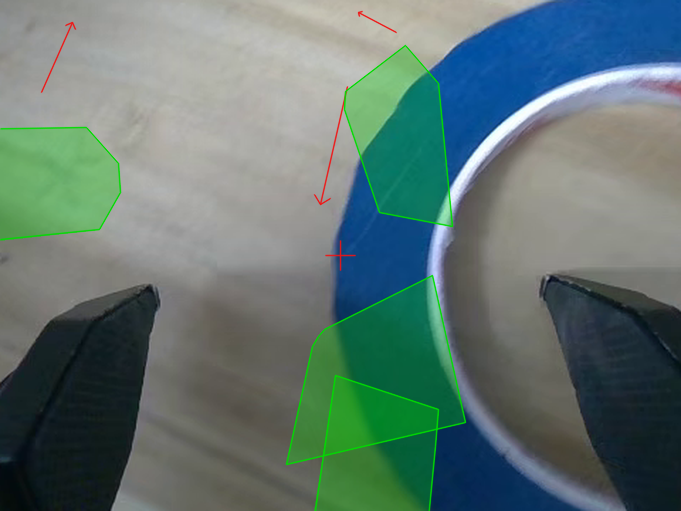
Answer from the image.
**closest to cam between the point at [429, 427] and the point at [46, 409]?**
The point at [46, 409], by the look of it.

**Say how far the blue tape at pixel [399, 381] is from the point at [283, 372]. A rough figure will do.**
Looks like 2cm.

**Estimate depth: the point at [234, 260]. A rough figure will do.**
12cm or so.

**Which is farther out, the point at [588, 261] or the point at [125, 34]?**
I think the point at [125, 34].

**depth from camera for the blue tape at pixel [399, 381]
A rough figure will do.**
That's 10cm.

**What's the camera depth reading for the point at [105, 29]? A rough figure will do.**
Around 13cm.

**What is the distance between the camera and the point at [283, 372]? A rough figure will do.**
Depth: 11cm.

